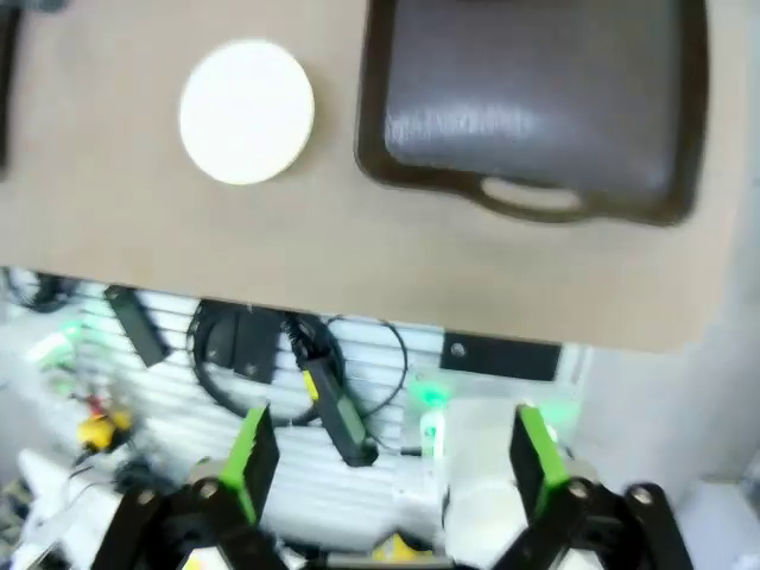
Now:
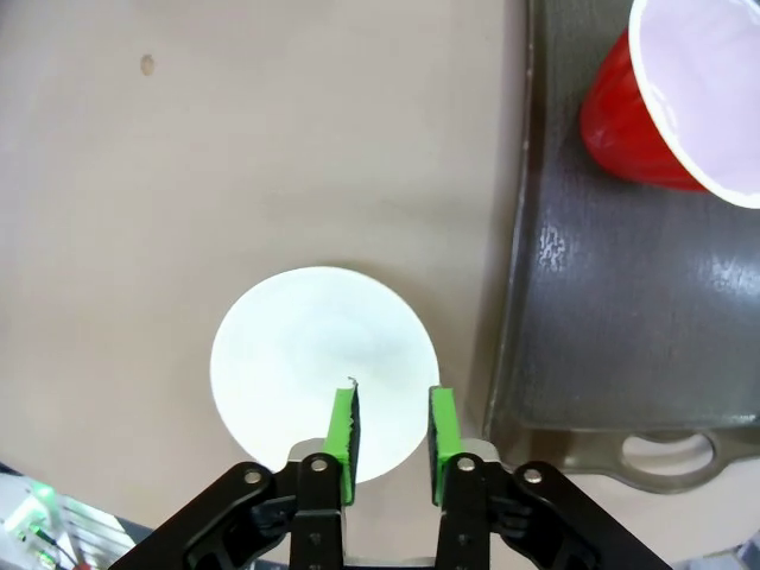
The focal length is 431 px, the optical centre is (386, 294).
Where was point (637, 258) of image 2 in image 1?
[475, 37]
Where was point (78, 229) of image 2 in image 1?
[114, 67]
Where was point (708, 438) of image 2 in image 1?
[578, 196]
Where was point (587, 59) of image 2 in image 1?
out of view
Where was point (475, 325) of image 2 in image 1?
[355, 87]
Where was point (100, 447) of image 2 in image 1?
[113, 220]
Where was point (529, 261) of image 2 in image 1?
[388, 42]
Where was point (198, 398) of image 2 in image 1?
[181, 160]
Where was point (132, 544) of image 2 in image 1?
[139, 365]
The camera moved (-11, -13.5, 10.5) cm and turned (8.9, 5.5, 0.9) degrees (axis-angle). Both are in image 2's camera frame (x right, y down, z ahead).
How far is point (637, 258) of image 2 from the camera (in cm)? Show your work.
Same point in image 1: (475, 37)
Lens distortion: too large to triangulate
Depth ≈ 22.4 cm
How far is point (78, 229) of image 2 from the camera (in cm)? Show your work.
Same point in image 1: (114, 67)
Lens distortion: too large to triangulate
Depth ≈ 24.3 cm
